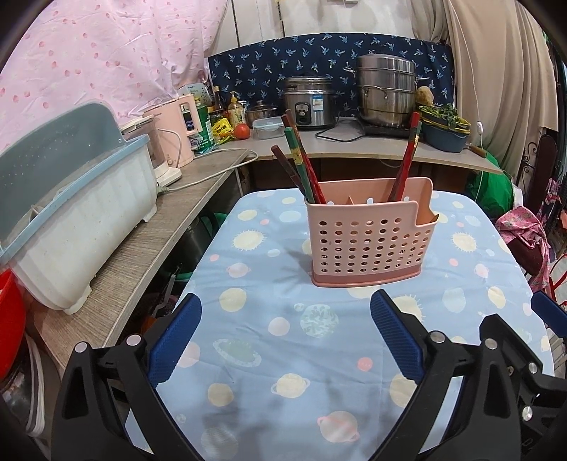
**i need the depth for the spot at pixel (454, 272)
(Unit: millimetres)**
approximately 287 millimetres

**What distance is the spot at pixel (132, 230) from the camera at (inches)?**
approximately 15 inches

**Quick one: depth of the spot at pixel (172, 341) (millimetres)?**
approximately 74 millimetres

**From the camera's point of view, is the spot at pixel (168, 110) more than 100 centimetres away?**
no

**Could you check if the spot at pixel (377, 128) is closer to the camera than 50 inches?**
yes

